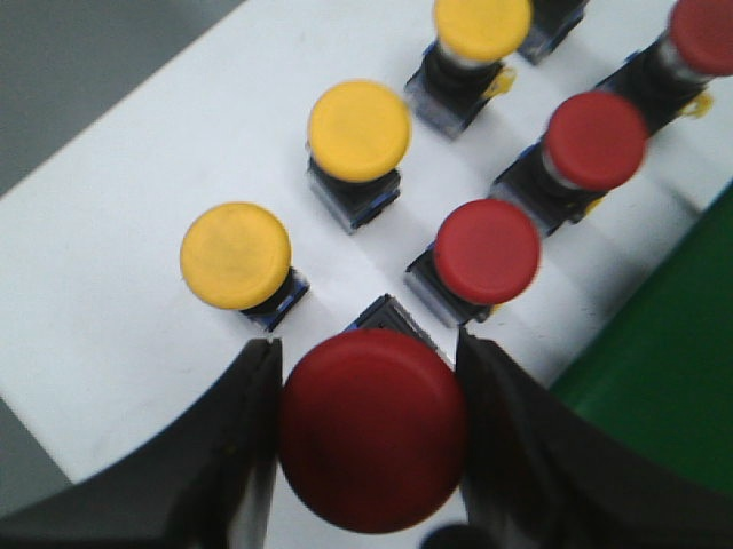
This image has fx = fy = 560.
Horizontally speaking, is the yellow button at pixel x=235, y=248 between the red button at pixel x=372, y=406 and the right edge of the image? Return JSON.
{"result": "no"}

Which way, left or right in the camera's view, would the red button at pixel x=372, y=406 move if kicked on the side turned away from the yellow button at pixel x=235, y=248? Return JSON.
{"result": "left"}

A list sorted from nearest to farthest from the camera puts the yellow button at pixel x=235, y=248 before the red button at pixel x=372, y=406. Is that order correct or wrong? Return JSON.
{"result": "wrong"}

